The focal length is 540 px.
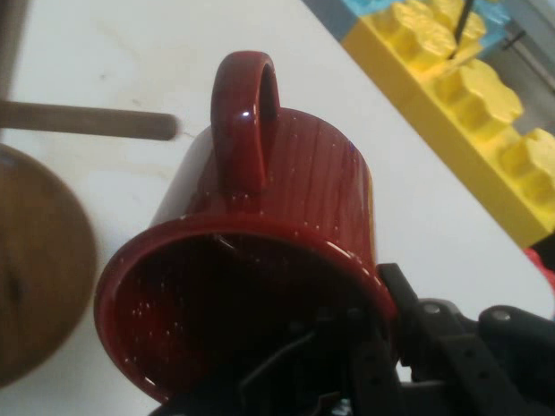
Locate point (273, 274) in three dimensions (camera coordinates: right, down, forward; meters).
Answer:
(-0.002, 0.027, 0.221)

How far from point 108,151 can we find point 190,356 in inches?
8.97

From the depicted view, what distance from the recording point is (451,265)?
0.515m

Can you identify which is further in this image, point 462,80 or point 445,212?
point 462,80

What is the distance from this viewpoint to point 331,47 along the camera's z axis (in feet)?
2.004

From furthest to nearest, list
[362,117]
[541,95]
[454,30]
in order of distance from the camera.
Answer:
[541,95], [454,30], [362,117]

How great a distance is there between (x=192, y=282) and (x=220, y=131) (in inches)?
3.48

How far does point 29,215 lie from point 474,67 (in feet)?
3.599

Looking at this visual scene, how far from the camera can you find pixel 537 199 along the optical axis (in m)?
1.087

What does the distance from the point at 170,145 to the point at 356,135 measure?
0.682 feet

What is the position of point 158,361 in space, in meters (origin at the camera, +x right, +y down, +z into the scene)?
(-0.040, 0.051, 0.182)

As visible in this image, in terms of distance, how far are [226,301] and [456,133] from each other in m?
1.037

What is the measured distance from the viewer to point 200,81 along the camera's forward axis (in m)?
0.467

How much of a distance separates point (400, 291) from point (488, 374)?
0.051 meters

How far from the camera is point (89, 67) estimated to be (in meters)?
0.413

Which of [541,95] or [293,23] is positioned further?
[541,95]

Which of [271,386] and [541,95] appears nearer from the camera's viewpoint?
[271,386]

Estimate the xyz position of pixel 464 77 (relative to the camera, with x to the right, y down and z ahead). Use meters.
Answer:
(0.395, -0.278, 1.156)

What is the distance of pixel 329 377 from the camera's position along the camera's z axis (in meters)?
0.136

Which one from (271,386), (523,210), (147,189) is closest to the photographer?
(271,386)

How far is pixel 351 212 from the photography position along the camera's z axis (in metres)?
0.158

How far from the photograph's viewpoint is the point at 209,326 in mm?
206

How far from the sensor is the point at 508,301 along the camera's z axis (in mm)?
532
